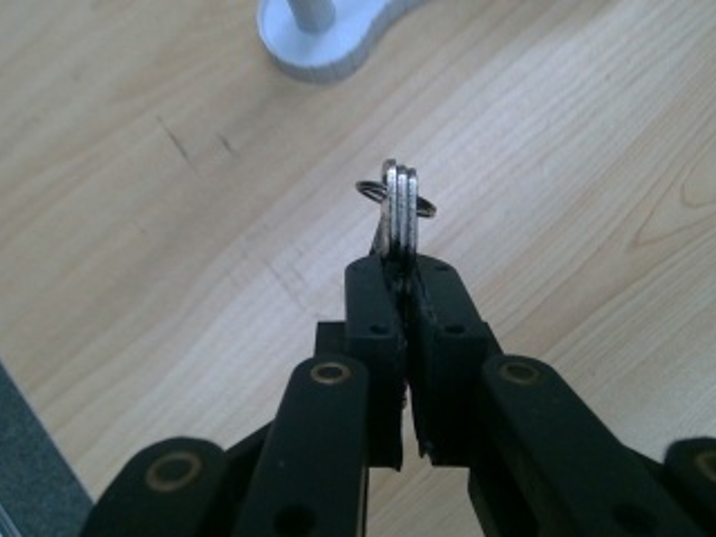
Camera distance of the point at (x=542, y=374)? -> 73 millimetres.
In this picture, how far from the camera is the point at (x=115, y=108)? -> 261 millimetres.
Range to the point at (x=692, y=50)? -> 226 millimetres.
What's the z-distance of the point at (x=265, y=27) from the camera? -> 239 millimetres.
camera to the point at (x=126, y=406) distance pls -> 242 millimetres.
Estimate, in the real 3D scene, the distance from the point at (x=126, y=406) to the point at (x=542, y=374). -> 229 millimetres.
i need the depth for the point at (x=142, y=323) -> 245 millimetres.
